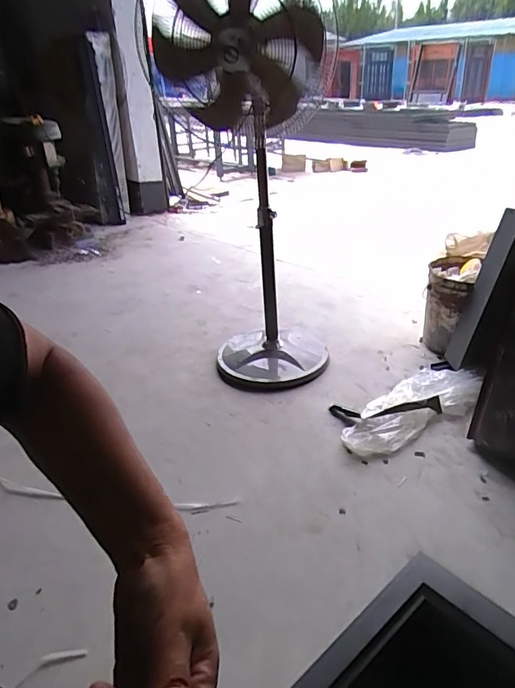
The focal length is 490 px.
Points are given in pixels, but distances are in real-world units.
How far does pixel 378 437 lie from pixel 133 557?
3.967ft

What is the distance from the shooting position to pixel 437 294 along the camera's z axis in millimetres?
1873

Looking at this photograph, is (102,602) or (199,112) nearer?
(102,602)

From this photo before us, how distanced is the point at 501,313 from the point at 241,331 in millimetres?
1082

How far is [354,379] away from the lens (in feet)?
5.963

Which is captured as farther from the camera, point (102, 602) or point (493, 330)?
point (493, 330)

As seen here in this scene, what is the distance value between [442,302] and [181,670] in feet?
5.900

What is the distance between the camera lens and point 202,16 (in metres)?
1.355

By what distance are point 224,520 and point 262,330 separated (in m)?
1.043

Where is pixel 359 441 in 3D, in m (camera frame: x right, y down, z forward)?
(0.309, 0.292, 1.477)

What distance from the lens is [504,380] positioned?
136.8 cm

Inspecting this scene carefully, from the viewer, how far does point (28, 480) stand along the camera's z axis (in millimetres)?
1433

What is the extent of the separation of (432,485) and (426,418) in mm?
274

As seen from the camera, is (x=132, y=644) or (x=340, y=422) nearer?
(x=132, y=644)

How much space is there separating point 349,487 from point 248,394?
0.553m

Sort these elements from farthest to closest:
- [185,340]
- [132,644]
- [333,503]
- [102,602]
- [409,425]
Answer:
[185,340] → [409,425] → [333,503] → [102,602] → [132,644]

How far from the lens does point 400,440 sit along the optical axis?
1.494m

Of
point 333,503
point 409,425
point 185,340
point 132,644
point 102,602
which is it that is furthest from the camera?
point 185,340

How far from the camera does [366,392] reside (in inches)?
69.78

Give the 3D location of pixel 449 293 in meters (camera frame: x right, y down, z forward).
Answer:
(0.727, -0.193, 1.841)

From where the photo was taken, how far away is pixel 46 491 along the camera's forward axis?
1.420 m

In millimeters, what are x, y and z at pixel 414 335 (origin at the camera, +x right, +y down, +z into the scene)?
(677, -36, 2104)

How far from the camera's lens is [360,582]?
3.746ft
